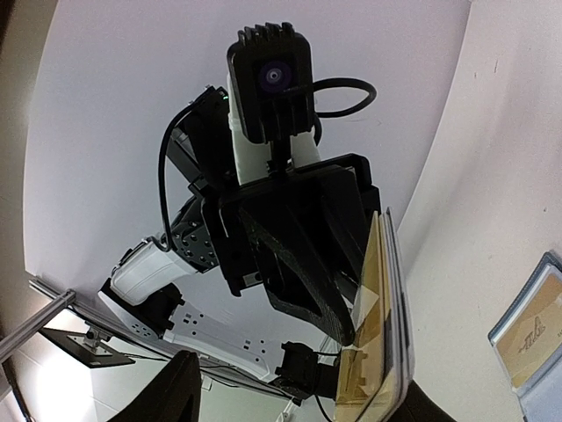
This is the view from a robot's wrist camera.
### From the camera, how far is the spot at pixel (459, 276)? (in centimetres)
Approximately 32.8 cm.

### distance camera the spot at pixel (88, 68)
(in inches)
22.2 in from the camera.

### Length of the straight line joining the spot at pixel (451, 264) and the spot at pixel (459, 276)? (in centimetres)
Close to 3.0 cm.

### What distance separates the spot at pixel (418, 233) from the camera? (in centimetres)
About 48.6 cm from the camera.

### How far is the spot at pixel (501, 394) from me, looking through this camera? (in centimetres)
18.3 cm from the camera.

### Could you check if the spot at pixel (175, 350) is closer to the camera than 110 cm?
yes

